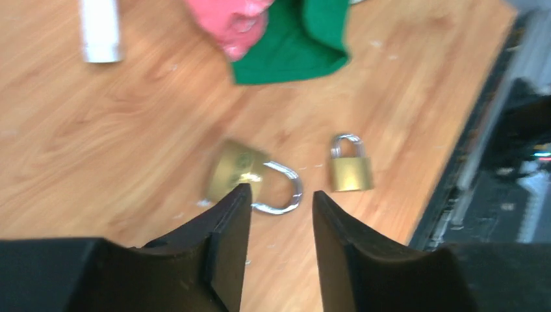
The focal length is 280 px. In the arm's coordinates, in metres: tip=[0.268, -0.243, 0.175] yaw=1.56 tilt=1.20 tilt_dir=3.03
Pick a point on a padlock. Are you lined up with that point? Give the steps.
Padlock: at (243, 162)
Spot straight below the gripper: (242, 221)
Gap right in the picture ≈ -0.004 m
Gap up in the picture ≈ 0.061 m
Picture right, in the arm's axes = (cos(yaw), sin(yaw)) = (cos(1.56), sin(1.56)) = (0.011, 1.000)
Picture up, in the arm's axes = (-sin(yaw), cos(yaw)) = (-1.000, 0.011)
Move = gap right × picture right + gap up × picture up = -0.004 × (0.011, 1.000) + 0.061 × (-1.000, 0.011) = (-0.061, -0.003) m
New position = tip + move = (0.268, -0.243) + (-0.061, -0.003) = (0.207, -0.246) m
Distance to move = √((-0.061)² + (-0.003)²) = 0.061 m
Lined up (within 0.02 m)? 0.061 ≥ 0.02, so no
